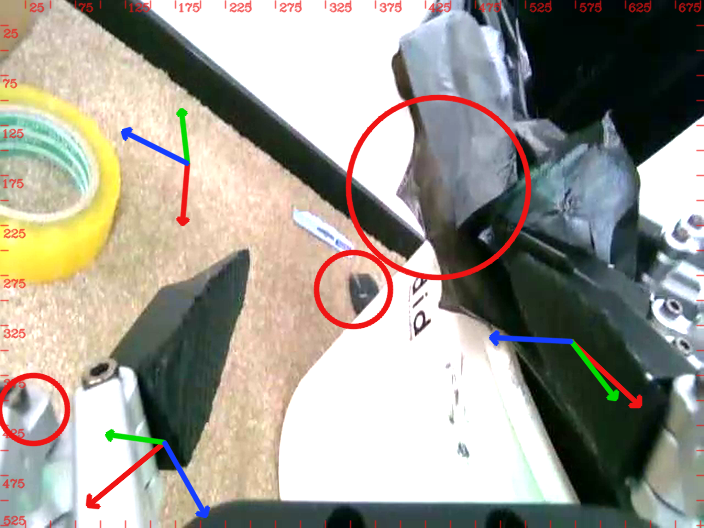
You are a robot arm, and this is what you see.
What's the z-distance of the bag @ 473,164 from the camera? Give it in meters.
0.166 m.
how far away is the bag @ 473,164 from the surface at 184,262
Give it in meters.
0.321 m.
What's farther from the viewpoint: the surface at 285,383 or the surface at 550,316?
The surface at 285,383.
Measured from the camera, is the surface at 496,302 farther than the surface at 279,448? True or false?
False.
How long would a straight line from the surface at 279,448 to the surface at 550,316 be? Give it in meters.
0.322 m.
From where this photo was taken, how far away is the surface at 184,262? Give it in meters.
0.382 m.
